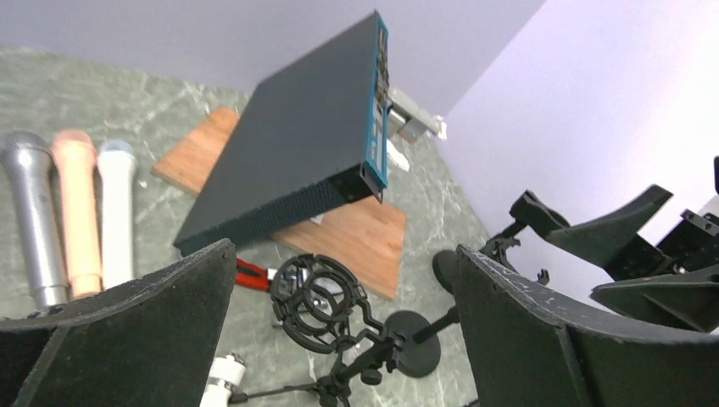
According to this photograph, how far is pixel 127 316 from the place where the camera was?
79 mm

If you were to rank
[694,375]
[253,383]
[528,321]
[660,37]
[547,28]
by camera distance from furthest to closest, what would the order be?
[547,28] > [660,37] > [253,383] > [528,321] > [694,375]

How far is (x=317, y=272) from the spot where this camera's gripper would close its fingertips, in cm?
19.9

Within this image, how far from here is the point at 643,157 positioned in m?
0.722

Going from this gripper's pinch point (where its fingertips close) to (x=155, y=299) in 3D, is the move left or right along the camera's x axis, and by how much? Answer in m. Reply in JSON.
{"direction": "left", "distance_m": 0.044}

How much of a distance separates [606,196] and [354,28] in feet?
2.052

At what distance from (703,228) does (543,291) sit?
1.135 ft

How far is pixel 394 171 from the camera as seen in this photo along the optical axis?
2.965ft

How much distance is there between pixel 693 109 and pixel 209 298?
34.74 inches

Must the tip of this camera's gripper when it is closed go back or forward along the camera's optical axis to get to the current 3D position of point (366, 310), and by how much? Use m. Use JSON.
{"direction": "forward", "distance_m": 0.211}

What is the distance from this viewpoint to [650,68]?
0.716 m

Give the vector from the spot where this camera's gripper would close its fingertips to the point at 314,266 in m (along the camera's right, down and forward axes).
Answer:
(-0.038, 0.043, 0.218)

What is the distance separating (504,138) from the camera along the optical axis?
0.965 meters

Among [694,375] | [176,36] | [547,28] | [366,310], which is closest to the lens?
[694,375]

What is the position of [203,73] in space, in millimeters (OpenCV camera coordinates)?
(-307, -262, 720)

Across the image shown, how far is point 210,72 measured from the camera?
0.723 metres

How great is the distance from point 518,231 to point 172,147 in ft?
2.007

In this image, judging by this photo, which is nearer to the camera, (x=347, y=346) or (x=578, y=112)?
(x=347, y=346)

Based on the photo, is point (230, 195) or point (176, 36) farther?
point (176, 36)

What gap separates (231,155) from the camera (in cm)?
56.3

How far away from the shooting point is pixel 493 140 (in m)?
0.992

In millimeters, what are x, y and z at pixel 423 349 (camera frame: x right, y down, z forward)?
(105, 232, 589)

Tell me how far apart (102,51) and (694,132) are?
106.4cm

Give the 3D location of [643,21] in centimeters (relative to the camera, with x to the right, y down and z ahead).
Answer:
(57.1, -37.0, 72.7)

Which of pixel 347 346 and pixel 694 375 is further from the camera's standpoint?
pixel 347 346

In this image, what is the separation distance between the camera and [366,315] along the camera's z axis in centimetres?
35.8

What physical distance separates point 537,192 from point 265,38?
27.96 inches
